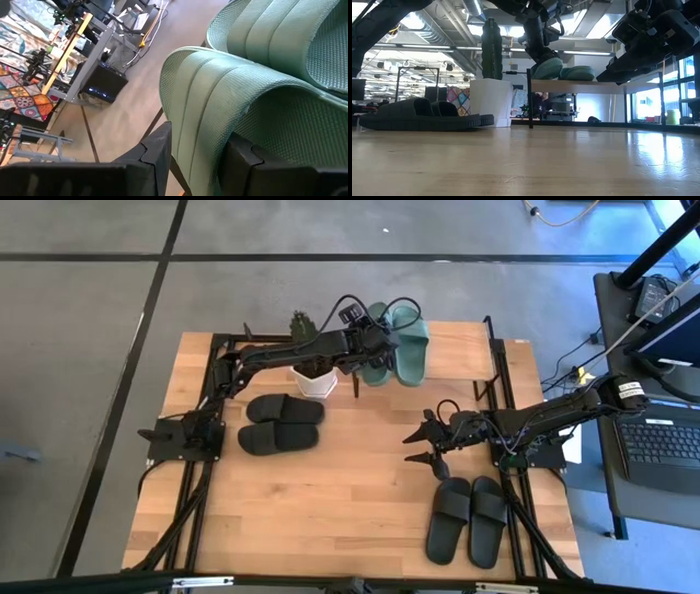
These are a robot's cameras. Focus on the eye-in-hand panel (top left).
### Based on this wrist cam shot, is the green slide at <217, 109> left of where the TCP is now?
nope

